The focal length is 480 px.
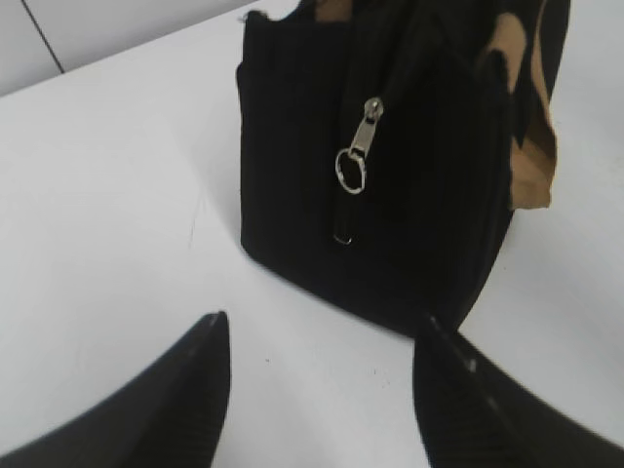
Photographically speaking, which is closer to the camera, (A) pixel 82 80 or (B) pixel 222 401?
(B) pixel 222 401

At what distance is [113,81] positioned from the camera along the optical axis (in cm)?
44.4

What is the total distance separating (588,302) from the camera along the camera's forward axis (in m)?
0.299

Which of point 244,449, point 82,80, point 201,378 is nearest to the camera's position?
point 201,378

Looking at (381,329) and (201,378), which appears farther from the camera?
(381,329)

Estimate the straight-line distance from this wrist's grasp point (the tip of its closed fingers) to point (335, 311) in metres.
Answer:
0.191

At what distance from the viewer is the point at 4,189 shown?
0.383m

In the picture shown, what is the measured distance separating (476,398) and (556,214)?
291mm

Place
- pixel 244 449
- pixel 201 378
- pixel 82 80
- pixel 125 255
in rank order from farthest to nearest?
pixel 82 80, pixel 125 255, pixel 244 449, pixel 201 378

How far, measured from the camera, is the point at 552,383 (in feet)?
0.906

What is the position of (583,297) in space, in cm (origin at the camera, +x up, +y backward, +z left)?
(-4.8, -30.2, -16.8)

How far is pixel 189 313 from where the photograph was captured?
31.5 cm

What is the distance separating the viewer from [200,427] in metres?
0.094

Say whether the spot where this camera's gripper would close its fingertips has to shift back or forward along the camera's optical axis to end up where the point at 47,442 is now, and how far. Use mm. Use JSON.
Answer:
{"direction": "back", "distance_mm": 54}

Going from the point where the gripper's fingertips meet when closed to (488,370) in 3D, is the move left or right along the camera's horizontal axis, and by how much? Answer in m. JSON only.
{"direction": "right", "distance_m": 0.030}

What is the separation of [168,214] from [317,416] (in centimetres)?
18.1

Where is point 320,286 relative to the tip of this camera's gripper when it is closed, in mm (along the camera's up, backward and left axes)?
(-9, -183, -1)

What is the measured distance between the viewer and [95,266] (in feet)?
1.112

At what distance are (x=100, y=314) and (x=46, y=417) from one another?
0.218 feet

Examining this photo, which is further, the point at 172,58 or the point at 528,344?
the point at 172,58

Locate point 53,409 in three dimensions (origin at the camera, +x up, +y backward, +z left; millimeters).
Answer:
(-113, -288, 156)

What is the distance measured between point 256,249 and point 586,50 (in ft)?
1.103

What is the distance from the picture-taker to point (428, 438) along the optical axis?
0.107m

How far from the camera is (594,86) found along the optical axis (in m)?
0.396

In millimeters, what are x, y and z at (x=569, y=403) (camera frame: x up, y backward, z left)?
(-102, -270, -143)

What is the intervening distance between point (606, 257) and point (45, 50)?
505 mm

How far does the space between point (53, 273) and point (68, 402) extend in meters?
0.094
